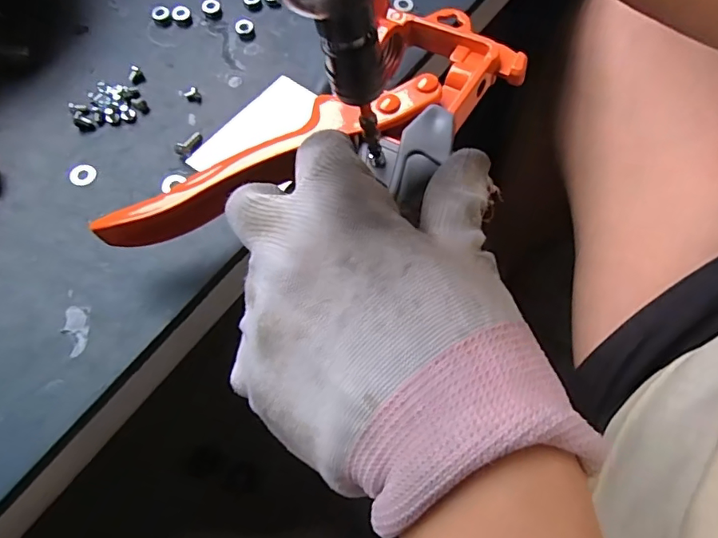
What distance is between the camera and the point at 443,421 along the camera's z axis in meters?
0.123

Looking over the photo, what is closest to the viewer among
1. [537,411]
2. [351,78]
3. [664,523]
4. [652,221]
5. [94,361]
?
[537,411]

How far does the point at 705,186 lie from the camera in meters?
0.360

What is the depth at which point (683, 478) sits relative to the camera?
0.251 meters

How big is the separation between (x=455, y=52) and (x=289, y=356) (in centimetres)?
16.5

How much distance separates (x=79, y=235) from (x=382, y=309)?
0.184 metres

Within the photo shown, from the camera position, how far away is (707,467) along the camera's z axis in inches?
9.68

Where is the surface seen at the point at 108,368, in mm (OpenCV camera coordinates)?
(-108, 43, 220)

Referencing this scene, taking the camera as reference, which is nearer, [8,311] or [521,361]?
[521,361]

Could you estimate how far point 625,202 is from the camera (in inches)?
15.40

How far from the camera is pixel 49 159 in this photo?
0.263m

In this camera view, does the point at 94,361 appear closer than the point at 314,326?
No

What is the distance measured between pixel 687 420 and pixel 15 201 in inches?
14.50

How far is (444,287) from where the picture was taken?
5.30 inches

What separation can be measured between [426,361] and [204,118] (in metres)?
0.208

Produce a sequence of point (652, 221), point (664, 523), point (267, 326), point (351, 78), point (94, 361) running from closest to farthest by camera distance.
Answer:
point (267, 326), point (351, 78), point (94, 361), point (664, 523), point (652, 221)

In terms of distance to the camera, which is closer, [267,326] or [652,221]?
[267,326]

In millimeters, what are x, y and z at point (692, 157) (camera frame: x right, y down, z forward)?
(240, -80, 364)

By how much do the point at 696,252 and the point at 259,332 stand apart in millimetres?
347

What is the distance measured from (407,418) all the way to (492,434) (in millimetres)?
21

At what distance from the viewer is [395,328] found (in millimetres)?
129

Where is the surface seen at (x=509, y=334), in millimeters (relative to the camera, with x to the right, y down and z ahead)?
(40, 17, 134)

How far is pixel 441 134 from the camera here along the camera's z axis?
0.203m
